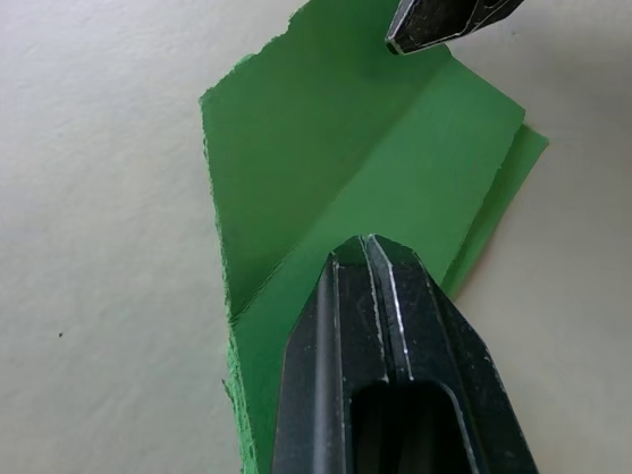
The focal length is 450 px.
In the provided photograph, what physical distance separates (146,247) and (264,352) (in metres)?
0.046

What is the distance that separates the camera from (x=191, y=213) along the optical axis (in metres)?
0.120

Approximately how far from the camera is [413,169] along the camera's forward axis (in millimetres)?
119

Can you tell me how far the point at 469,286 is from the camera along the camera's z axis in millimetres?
113

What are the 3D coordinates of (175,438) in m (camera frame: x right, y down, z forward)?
(-0.028, 0.041, 0.092)

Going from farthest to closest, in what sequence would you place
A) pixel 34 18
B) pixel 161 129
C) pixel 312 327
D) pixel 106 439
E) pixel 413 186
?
1. pixel 34 18
2. pixel 161 129
3. pixel 413 186
4. pixel 106 439
5. pixel 312 327

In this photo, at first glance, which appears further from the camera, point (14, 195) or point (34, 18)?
point (34, 18)

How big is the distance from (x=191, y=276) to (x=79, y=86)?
86mm

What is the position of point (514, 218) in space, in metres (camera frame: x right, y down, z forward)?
(0.055, -0.005, 0.122)

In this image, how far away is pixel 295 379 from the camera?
0.202 feet

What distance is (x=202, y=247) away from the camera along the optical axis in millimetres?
114

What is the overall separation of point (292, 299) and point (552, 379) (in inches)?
2.47

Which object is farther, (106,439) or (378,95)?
(378,95)

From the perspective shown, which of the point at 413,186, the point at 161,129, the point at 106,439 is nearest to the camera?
the point at 106,439

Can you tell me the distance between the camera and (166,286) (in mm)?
110

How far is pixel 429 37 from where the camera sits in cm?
12.1

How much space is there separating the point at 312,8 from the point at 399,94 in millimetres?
35

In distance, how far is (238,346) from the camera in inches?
3.65

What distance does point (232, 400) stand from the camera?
3.73 inches

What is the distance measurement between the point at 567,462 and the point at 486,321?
3.3cm

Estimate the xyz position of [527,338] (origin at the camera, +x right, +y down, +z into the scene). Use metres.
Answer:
(0.051, 0.024, 0.106)

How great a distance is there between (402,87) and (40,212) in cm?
10.6

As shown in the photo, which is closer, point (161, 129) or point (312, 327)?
point (312, 327)
